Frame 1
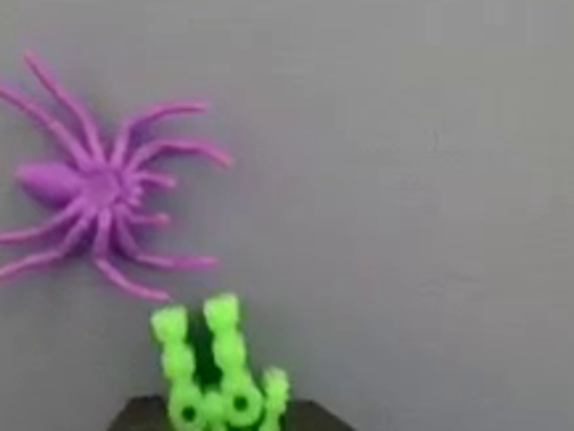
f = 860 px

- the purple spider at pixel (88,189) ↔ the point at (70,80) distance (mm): 14
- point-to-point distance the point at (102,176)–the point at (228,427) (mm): 32
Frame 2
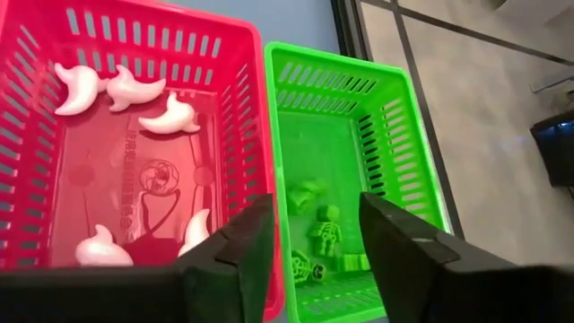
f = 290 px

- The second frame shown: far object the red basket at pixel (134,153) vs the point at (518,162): point at (518,162)
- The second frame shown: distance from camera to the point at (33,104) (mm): 135
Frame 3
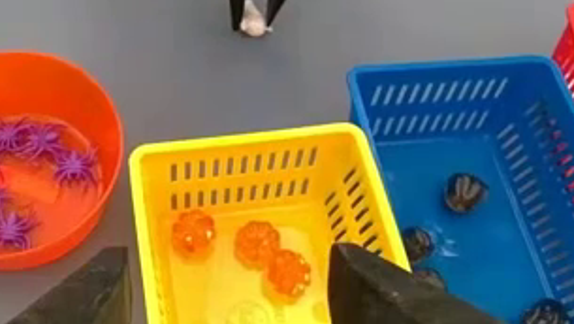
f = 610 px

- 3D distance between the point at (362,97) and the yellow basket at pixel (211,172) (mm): 93
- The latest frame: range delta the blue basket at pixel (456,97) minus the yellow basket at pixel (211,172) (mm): 55
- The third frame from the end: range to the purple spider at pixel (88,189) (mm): 97
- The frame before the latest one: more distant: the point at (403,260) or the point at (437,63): point at (437,63)
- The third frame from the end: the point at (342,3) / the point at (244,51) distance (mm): 12
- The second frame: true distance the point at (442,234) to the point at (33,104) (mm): 175
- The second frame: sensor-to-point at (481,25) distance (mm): 2050
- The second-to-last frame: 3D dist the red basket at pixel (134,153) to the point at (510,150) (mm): 2058
